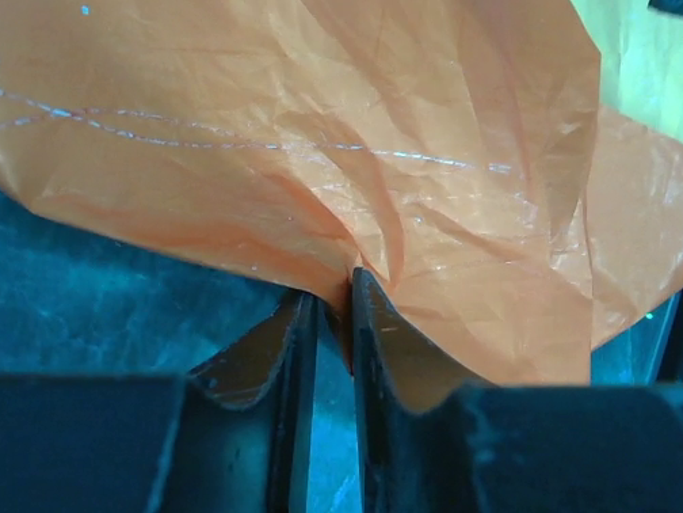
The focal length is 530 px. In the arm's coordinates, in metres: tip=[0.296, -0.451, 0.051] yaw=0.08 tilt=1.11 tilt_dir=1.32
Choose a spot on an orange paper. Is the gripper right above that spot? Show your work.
Orange paper: at (287, 86)
Spot straight below the gripper: (281, 283)
Gap right in the picture ~ 0.000 m
Gap up in the picture ~ 0.067 m
Picture right, in the arm's axes = (cos(yaw), sin(yaw)) = (cos(0.08), sin(0.08)) = (0.997, 0.080)
Picture up, in the arm's axes = (-sin(yaw), cos(yaw)) = (-0.080, 0.997)
Move = gap right * picture right + gap up * picture up = 0.000 * (0.997, 0.080) + 0.067 * (-0.080, 0.997) = (-0.005, 0.067) m
New position = tip + move = (0.296, -0.451) + (-0.005, 0.067) = (0.291, -0.384) m
Distance to move = sqrt((-0.005)**2 + 0.067**2) = 0.067 m
Lined up (within 0.02 m)? 0.067 >= 0.02, so no
